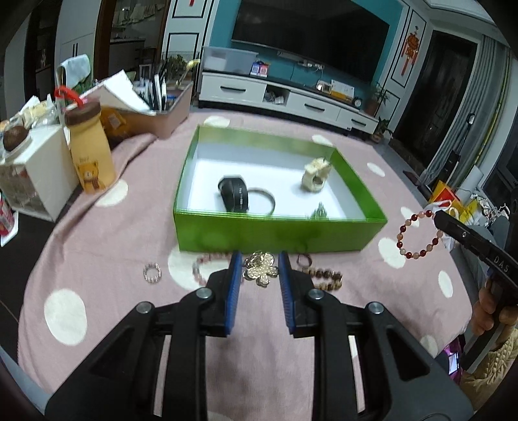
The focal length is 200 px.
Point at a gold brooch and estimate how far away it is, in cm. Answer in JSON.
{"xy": [259, 269], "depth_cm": 11.7}
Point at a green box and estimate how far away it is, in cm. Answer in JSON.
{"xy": [206, 231], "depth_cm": 19.9}
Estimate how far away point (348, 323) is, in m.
0.064
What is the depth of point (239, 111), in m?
1.798
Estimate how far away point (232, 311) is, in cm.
7.7
